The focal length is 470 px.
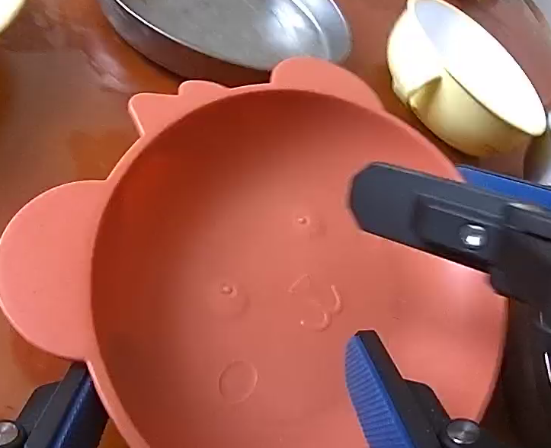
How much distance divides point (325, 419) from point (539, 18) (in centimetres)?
93.4

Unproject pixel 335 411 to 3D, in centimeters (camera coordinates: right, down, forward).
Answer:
(1.9, 5.8, 13.6)

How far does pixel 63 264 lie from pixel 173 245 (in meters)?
0.04

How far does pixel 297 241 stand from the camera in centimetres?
16.2

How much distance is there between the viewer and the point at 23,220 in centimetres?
10.5

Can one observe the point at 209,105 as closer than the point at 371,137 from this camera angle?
Yes

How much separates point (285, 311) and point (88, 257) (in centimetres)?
6.7

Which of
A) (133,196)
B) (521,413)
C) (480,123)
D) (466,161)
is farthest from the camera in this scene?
(466,161)

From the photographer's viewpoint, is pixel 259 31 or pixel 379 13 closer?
pixel 259 31

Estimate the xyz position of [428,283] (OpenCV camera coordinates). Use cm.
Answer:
(5.9, 2.2, 17.2)

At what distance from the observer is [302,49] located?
243 millimetres

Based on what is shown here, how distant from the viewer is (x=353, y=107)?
17.3cm

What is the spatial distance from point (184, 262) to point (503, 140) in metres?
0.19

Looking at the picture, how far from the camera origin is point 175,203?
0.452ft

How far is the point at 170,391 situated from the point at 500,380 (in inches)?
6.03

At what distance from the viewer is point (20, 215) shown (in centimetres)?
10.5

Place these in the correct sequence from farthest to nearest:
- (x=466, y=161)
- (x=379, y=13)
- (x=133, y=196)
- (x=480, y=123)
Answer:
(x=379, y=13), (x=466, y=161), (x=480, y=123), (x=133, y=196)

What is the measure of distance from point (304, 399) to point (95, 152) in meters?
0.11

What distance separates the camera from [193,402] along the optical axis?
0.12 metres

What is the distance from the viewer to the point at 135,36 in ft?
0.58

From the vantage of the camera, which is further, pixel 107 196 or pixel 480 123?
pixel 480 123

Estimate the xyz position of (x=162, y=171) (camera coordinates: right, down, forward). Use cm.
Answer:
(-3.3, -1.5, 13.3)

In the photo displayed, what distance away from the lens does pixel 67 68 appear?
169mm
